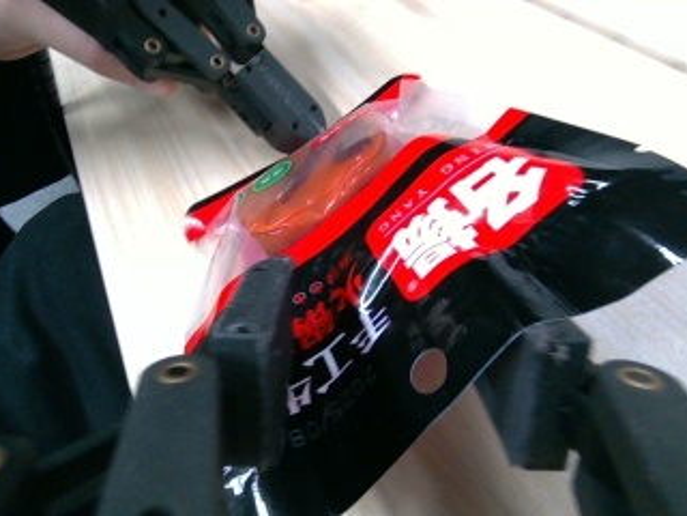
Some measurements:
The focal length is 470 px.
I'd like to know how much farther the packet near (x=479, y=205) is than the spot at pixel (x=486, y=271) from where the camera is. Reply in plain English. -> Just about 0.025 m.
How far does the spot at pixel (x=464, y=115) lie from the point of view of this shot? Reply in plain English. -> It's roughly 0.183 m from the lens.
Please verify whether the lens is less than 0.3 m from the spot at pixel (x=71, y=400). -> Yes.
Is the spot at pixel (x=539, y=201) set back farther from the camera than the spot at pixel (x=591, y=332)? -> No.
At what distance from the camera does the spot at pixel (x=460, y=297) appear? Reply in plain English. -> Depth: 0.083 m.
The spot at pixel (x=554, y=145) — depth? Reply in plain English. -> Roughly 0.090 m.
